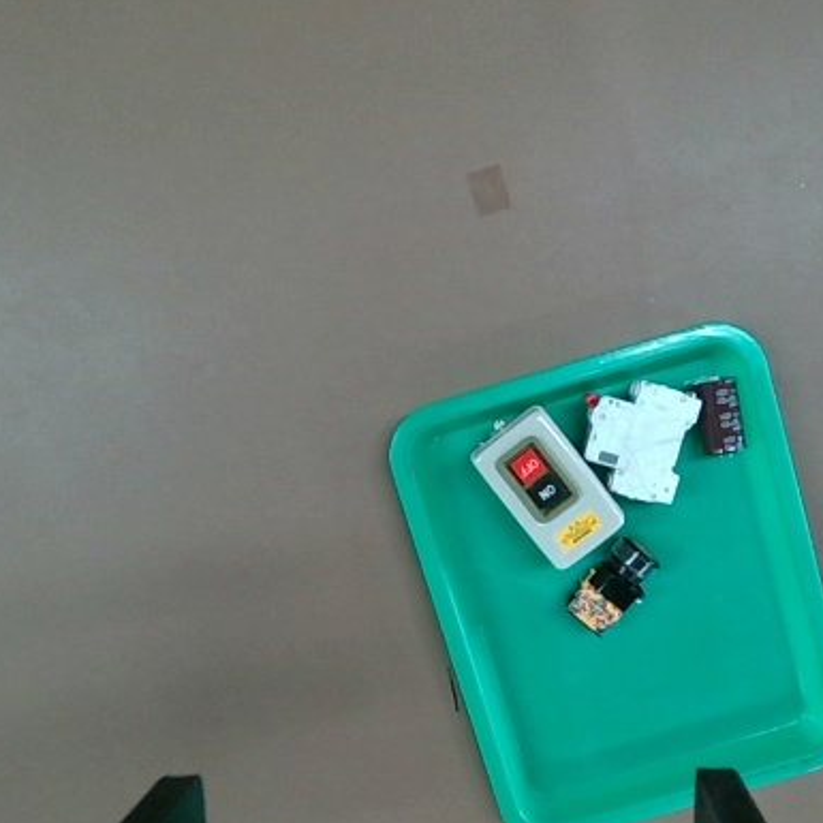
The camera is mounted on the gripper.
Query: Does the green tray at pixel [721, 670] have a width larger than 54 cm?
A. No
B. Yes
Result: A. No
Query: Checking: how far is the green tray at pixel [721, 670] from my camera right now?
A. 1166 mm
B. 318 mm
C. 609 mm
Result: C. 609 mm
